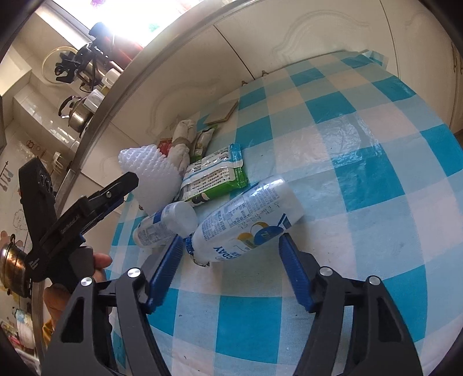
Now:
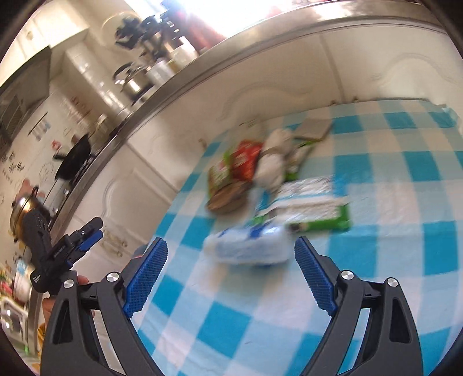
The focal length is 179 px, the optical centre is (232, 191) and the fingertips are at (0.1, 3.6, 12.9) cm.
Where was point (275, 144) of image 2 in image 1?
[179, 135]
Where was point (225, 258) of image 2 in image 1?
[147, 243]
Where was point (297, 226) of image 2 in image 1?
[199, 199]
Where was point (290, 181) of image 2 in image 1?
[194, 162]
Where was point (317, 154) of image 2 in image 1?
[222, 132]
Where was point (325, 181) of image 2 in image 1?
[221, 152]
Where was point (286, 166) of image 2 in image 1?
[190, 151]
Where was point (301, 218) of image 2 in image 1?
[200, 190]
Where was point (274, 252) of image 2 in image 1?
[175, 228]
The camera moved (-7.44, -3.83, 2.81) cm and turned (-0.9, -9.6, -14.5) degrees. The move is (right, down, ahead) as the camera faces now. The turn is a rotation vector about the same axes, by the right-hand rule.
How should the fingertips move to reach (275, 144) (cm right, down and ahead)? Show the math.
In image 1: (179, 135)
Lens distortion: too large to triangulate
Depth by eye ~ 23.5 cm
Right of the camera ~ 6.0 cm
Down from the camera ~ -6.4 cm
From the fingertips = (right, down, depth) - fingertips = (6.0, -6.4, 23.5) - (0.1, 3.6, 12.9) = (5.9, -10.0, 10.6) cm
Between the fingers? no
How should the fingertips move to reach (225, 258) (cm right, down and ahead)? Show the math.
In image 1: (147, 243)
Lens distortion: too large to triangulate
Depth by eye ~ 18.0 cm
Right of the camera ~ -0.7 cm
Down from the camera ~ 7.1 cm
From the fingertips = (right, down, depth) - fingertips = (-0.7, 7.1, 18.0) - (0.1, 3.6, 12.9) = (-0.8, 3.5, 5.1) cm
Between the fingers? no
